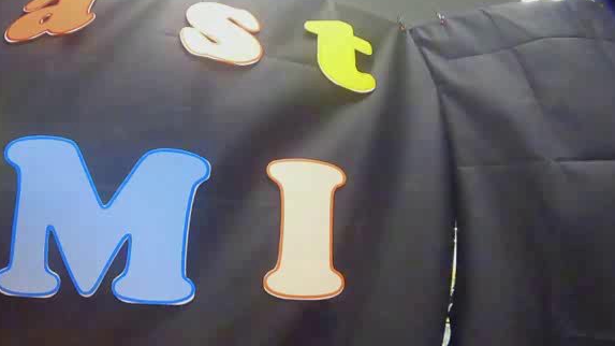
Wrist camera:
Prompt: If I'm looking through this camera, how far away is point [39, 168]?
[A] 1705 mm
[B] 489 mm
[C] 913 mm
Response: [B]

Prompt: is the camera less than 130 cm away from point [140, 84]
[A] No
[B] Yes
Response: [B]

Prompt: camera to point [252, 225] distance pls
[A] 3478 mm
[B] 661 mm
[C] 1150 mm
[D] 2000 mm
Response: [B]

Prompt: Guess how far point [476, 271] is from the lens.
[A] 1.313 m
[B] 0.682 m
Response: [B]

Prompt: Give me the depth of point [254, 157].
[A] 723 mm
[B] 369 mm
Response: [A]

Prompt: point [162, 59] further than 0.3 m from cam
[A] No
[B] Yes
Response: [B]

